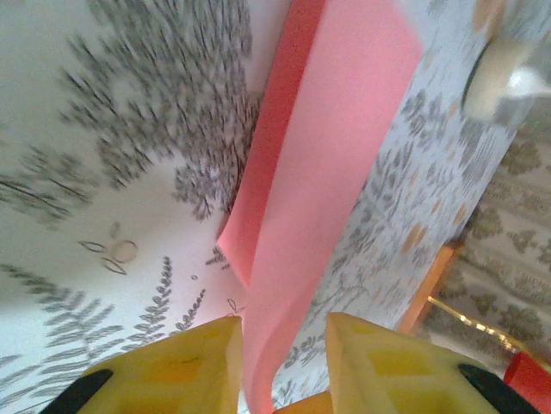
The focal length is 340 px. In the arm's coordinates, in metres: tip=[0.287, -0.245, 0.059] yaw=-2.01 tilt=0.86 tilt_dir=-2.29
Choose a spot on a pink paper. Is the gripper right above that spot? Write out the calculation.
Pink paper: pixel (364, 58)
Going straight down, the gripper lands at: (189, 254)
Offset right in the picture: about 0.092 m
Offset up in the picture: about 0.048 m
Picture right, in the arm's axes = (cos(yaw), sin(yaw)) = (cos(-2.01), sin(-2.01)) = (-0.425, -0.905)
Picture up, in the arm's axes = (-sin(yaw), cos(yaw)) = (0.905, -0.425)
Move = offset right * picture right + offset up * picture up = 0.092 * (-0.425, -0.905) + 0.048 * (0.905, -0.425) = (0.004, -0.104) m
New position = tip + move = (0.287, -0.245) + (0.004, -0.104) = (0.291, -0.349) m
Length of the move = sqrt(0.004^2 + (-0.104)^2) = 0.104 m
Lined up (within 0.02 m)? 0.104 >= 0.02, so no
